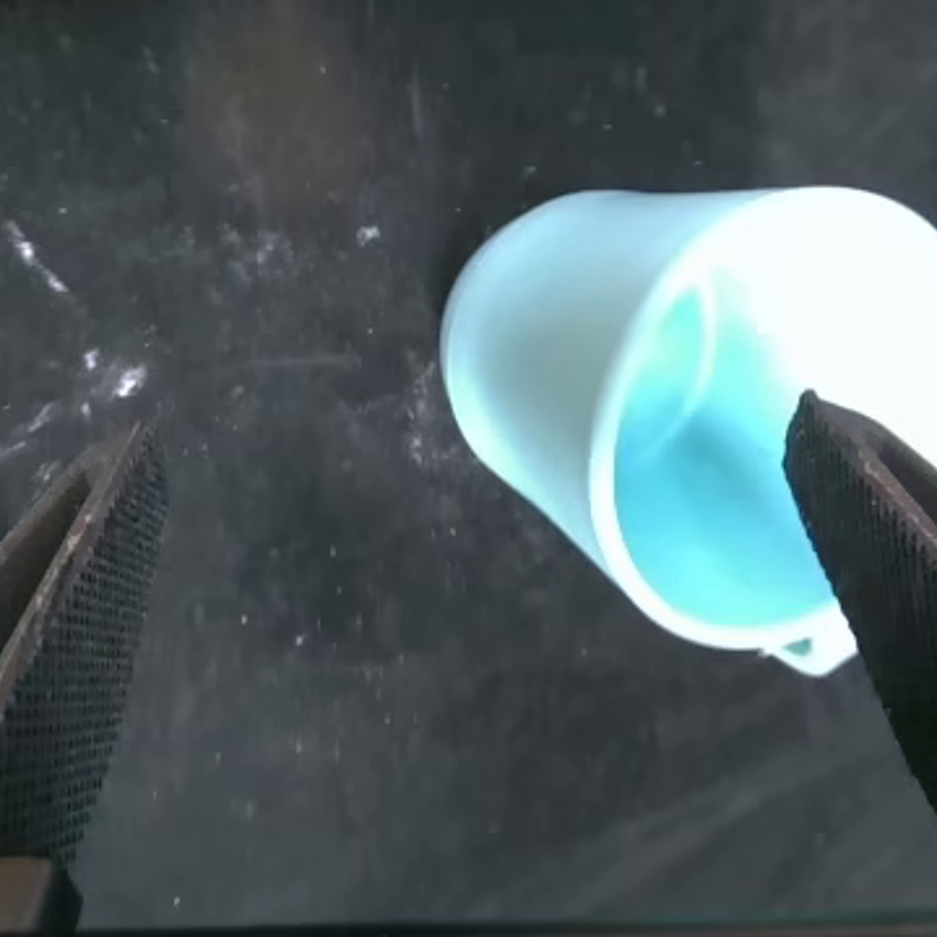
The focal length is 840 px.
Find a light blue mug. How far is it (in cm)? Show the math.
Pixel: (651, 311)
Edges: (598, 563), (823, 188)
Size in the image = sqrt((823 - 598)^2 + (563 - 188)^2) = 437 px
Physical size ≈ 6.7 cm
Depth = focal length * physical size / size in the image = 840 * 6.7 / 437 = 12.9 cm
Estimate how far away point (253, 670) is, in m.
0.23
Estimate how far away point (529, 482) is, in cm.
16.9
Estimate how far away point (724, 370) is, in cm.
19.3
